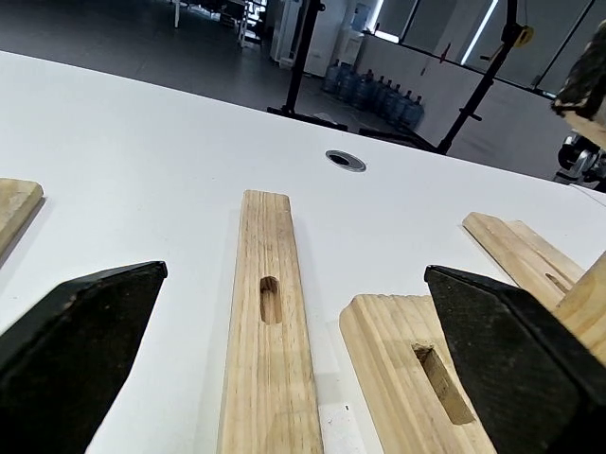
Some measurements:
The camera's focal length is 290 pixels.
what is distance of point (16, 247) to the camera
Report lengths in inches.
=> 6.4 inches
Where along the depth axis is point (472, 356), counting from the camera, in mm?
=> 73 millimetres
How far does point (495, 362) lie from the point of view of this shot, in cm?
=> 6.5 centimetres
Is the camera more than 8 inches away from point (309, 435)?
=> no
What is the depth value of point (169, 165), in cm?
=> 26.0 centimetres
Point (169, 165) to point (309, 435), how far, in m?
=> 0.242 metres
